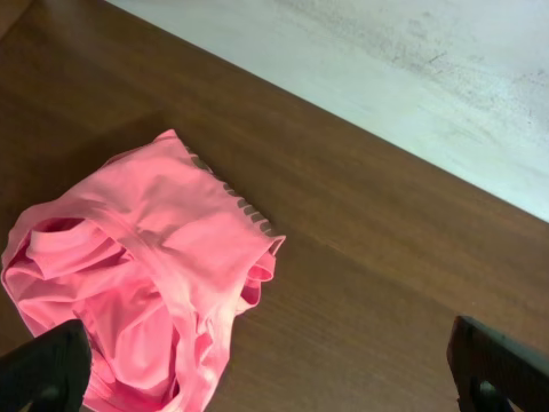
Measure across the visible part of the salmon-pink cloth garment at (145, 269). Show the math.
Physical span ≈ 21.6 cm
Opposite edges: (80, 182), (221, 371)
Span in the image = √((221 − 80)² + (371 − 182)²) = 236 px
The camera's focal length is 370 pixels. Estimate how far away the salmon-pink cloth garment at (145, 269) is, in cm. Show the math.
Distance = focal length × physical span ÷ span in the image = 370 × 21.6 ÷ 236 = 33.9 cm
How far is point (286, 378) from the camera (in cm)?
36.2
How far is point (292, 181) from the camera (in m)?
0.412
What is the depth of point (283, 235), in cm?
39.6
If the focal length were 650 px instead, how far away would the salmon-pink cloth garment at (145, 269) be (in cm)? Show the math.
Distance = focal length × physical span ÷ span in the image = 650 × 21.6 ÷ 236 = 59.5 cm
